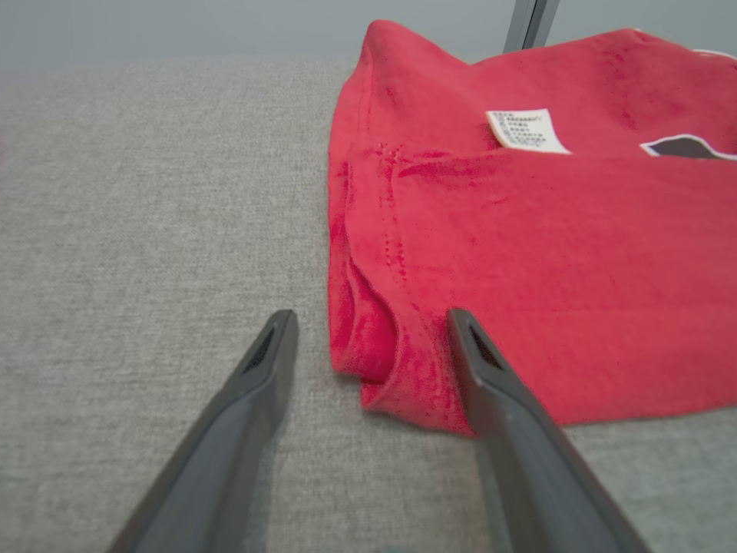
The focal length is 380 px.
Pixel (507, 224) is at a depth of 12.7 cm.
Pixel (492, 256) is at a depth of 11.9 cm.
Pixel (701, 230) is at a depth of 12.3 cm.
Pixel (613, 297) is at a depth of 10.7 cm.
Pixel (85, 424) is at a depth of 8.7 cm.
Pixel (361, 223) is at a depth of 12.3 cm.
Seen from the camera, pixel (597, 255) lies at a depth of 11.7 cm.
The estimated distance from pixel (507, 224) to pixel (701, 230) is 6.8 cm.
